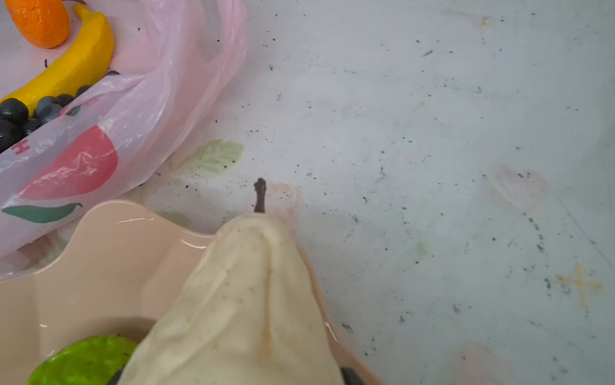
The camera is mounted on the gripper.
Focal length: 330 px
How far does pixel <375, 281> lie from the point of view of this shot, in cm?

23.5 centimeters.

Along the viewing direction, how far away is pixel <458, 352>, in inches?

8.9 inches.

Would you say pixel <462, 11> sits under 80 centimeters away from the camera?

Yep.

